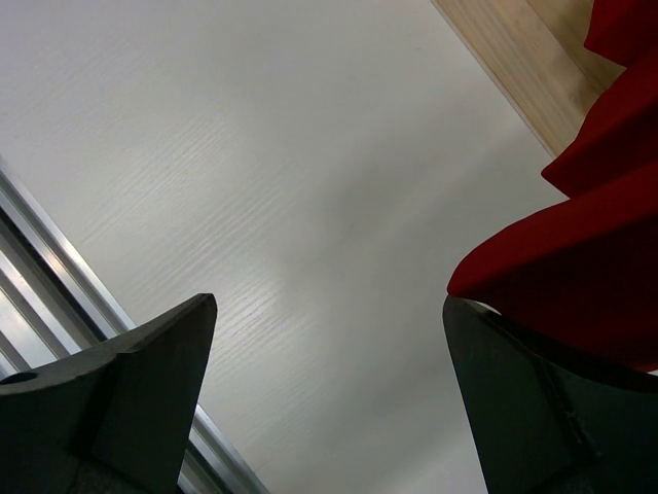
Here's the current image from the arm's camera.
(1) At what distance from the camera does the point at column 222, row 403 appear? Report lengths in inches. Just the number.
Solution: 11.6
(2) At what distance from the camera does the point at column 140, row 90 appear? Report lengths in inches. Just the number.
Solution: 11.3
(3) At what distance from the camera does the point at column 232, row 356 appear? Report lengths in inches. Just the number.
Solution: 11.6
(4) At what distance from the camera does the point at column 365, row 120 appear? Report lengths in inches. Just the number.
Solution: 11.3
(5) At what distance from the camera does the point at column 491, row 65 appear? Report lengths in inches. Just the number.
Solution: 10.8
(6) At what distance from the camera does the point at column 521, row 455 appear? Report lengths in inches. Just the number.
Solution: 3.6
